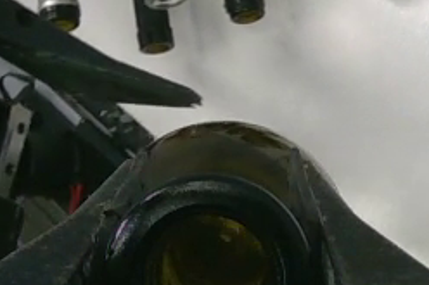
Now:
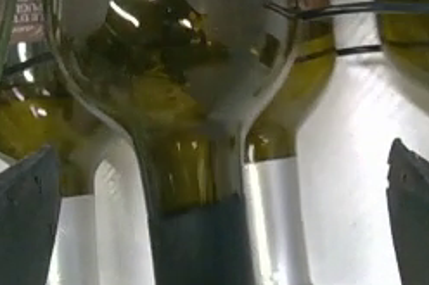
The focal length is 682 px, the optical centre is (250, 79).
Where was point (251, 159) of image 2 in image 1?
out of view
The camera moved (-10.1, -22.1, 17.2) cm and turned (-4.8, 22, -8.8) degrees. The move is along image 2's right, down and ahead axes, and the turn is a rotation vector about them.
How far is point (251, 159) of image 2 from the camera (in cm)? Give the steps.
Same point in image 1: out of view, so can't triangulate
Depth ≈ 27.5 cm
